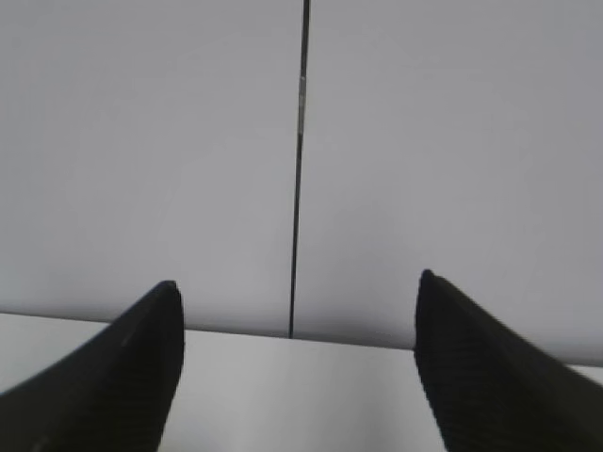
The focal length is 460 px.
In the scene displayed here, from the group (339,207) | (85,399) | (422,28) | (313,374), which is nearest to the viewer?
(85,399)

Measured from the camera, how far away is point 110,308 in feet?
1.600

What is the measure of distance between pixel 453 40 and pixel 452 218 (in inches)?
5.76

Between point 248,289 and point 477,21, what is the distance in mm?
302

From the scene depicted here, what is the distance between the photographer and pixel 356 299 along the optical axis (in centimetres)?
45.2

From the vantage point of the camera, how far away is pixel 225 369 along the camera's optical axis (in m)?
0.448

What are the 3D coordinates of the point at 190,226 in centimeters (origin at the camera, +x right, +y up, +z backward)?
(-9.9, -1.5, -40.7)

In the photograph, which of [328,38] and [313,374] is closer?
[328,38]

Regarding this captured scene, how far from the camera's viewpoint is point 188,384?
1.430ft

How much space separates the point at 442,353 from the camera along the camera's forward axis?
10.6 cm

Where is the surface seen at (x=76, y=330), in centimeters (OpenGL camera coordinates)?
(-23.1, -12.4, -47.6)

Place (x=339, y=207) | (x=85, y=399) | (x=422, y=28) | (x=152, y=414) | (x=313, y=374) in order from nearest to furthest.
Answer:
(x=85, y=399) < (x=152, y=414) < (x=422, y=28) < (x=339, y=207) < (x=313, y=374)

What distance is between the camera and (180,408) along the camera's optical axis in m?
0.419

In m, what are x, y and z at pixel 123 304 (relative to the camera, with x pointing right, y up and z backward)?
(-0.186, -0.099, -0.481)

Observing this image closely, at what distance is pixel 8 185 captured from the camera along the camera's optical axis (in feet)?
1.286

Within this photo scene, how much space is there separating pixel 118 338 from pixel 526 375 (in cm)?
7.2

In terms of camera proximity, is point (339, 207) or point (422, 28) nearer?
point (422, 28)

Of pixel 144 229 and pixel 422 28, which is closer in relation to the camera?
pixel 422 28

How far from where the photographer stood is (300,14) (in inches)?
11.88

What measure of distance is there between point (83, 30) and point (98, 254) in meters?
0.206

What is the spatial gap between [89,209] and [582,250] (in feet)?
1.403

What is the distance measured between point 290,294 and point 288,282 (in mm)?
19

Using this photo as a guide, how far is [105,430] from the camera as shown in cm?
7.5
